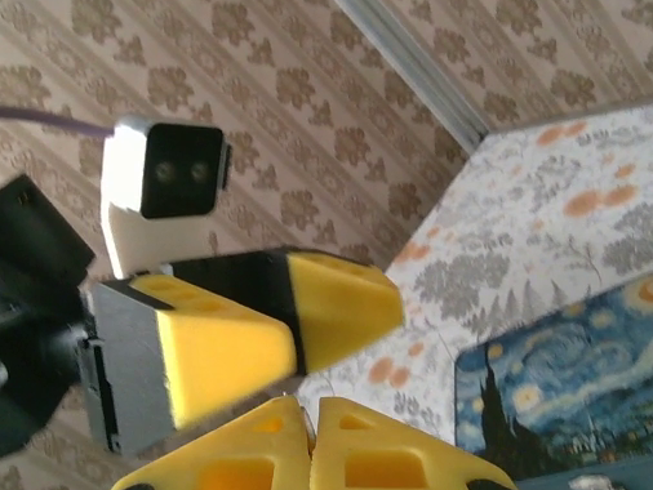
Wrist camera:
Tell me the distance from the viewpoint to the starry-night painted box at x=590, y=373.
1: 8.3 centimetres
2: 34.2 centimetres
3: 13.3 centimetres
4: 21.3 centimetres
2: 34.2 centimetres
From the spot at x=247, y=35, how far is the starry-night painted box at x=590, y=373?
1: 31.5 centimetres
2: 45.5 centimetres
3: 65.7 centimetres
4: 21.8 centimetres
3: 65.7 centimetres
Is the camera more than 160 centimetres away from the spot at x=10, y=481?
1: Yes
2: No
2: No
Identify whichever of the spot at x=466, y=365 and the spot at x=307, y=356 lies farther from the camera.
1: the spot at x=466, y=365
2: the spot at x=307, y=356
1: the spot at x=466, y=365
The spot at x=452, y=196 vs the spot at x=252, y=262: is the first one farther from the camera?
1: Yes
2: No
1: Yes
